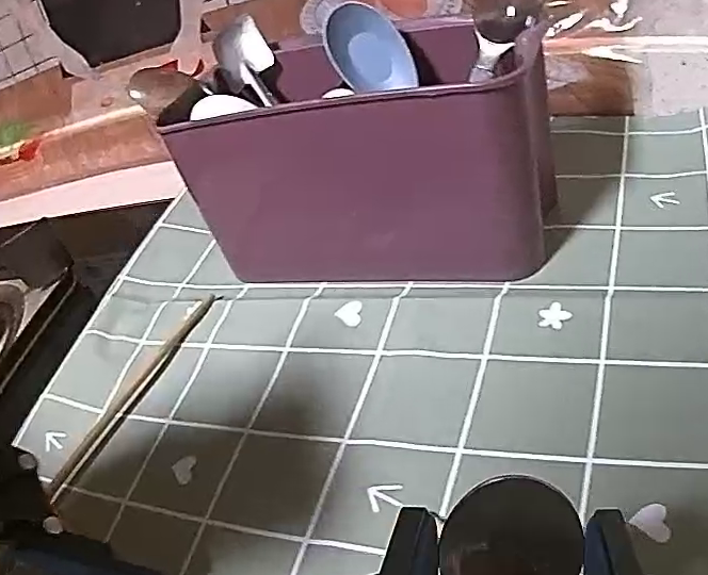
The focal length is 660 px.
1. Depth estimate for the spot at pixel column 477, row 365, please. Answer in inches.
Around 10.7in
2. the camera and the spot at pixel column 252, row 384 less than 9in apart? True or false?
False
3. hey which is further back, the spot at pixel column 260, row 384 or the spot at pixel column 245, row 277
The spot at pixel column 245, row 277
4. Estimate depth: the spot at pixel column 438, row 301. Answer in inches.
Around 12.1in
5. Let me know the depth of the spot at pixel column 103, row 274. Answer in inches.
Around 17.3in
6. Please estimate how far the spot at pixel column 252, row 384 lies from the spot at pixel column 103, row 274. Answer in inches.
Around 7.5in
